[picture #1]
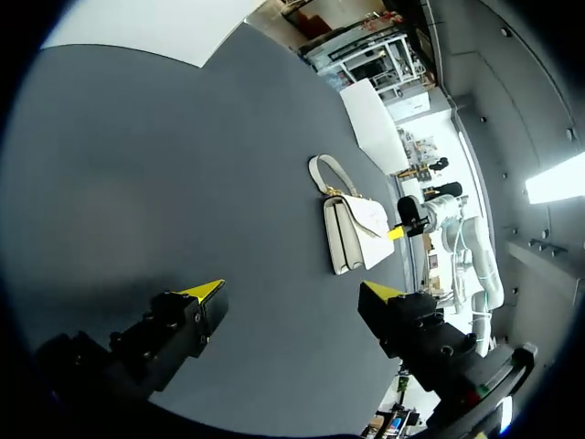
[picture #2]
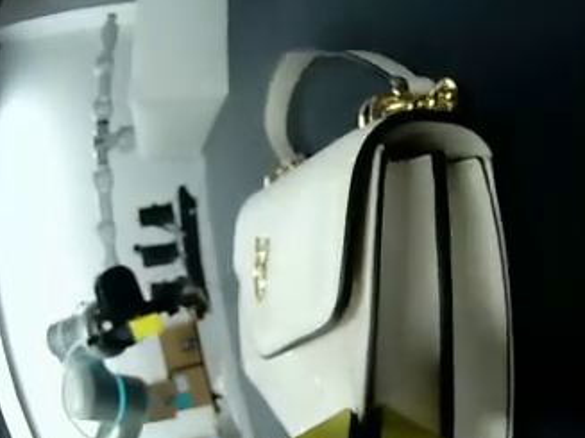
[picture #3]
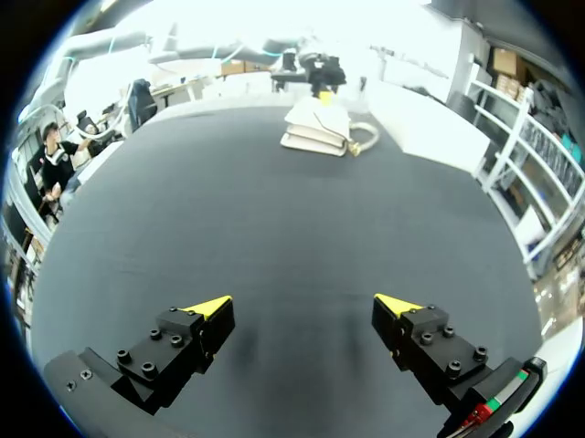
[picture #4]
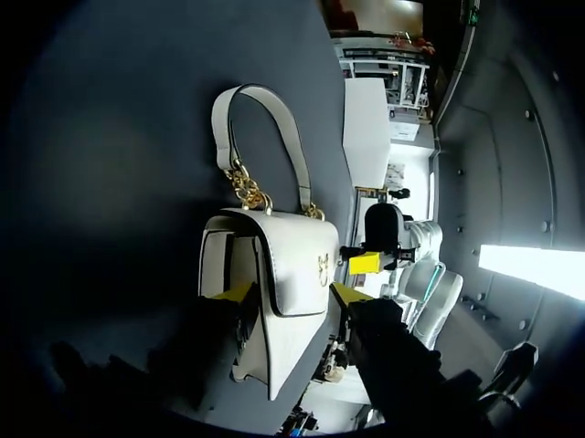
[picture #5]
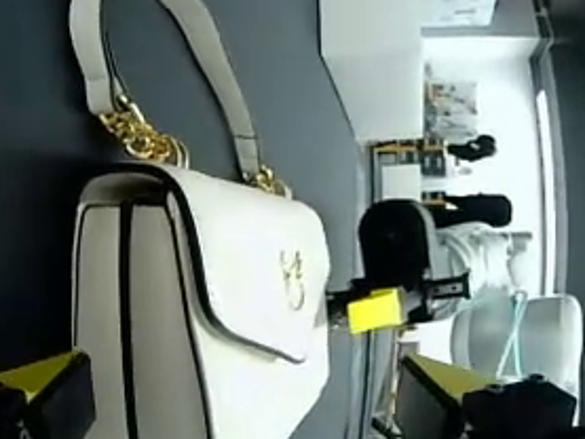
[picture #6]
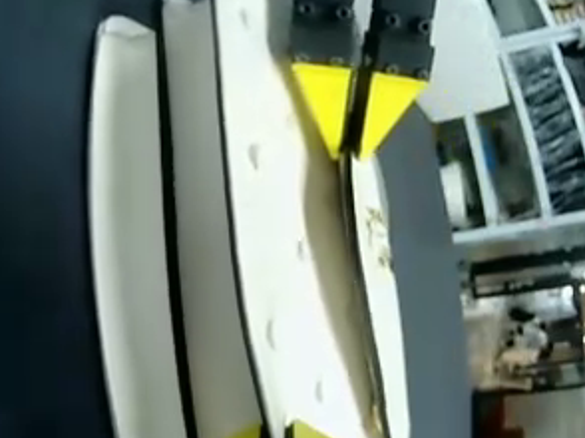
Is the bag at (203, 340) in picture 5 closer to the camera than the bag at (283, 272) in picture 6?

no

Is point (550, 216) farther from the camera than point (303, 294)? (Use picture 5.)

yes

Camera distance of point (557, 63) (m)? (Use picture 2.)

0.09m

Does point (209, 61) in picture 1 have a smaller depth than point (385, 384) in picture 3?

no

